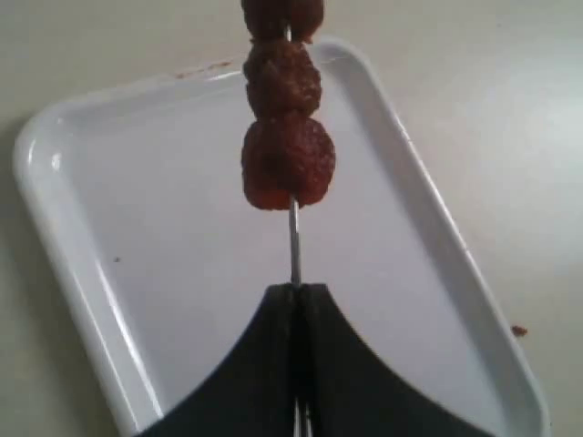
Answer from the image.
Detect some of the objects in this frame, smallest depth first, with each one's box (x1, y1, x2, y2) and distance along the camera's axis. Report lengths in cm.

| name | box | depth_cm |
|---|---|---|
| red meatball | [241, 113, 335, 209] | 10.7 |
| red meatball | [243, 39, 322, 118] | 10.8 |
| white tray | [15, 40, 550, 437] | 20.6 |

